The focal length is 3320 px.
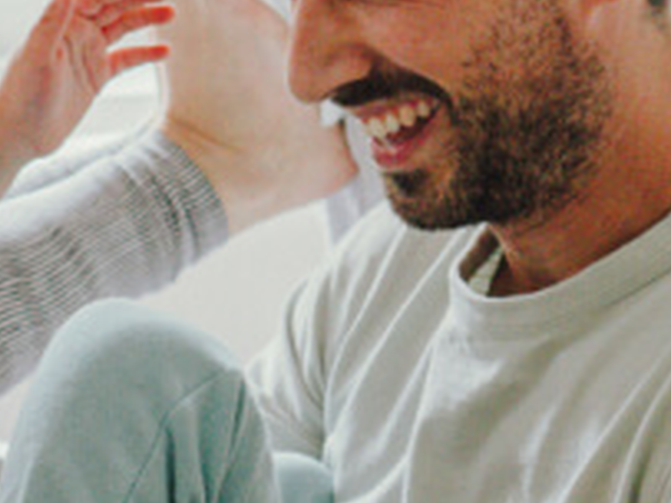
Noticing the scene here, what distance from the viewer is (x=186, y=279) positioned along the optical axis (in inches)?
86.0

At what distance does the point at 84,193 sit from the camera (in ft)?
5.71

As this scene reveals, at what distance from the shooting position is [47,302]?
1689mm

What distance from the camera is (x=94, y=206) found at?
1732mm

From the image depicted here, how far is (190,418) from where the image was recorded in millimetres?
1422

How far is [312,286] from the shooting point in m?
1.70

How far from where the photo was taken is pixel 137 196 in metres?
1.74
